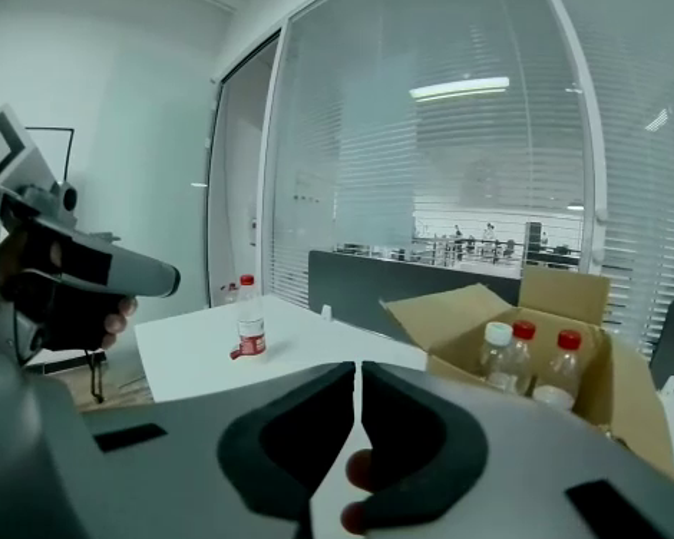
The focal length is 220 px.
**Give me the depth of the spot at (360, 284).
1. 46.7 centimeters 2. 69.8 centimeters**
2.

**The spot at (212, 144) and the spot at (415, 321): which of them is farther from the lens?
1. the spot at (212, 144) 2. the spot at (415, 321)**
1.

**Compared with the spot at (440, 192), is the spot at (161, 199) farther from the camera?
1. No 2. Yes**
2.

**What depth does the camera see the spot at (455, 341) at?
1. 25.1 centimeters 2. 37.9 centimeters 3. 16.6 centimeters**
1.

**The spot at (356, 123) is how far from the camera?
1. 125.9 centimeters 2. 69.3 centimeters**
2.

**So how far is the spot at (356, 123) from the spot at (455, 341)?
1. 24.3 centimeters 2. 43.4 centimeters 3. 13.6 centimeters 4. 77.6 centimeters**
4.

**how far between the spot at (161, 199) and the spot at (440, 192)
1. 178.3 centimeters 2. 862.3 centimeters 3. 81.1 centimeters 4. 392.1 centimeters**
1.

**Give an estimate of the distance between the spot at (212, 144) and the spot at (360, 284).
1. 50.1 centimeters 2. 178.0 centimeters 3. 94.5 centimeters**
2.

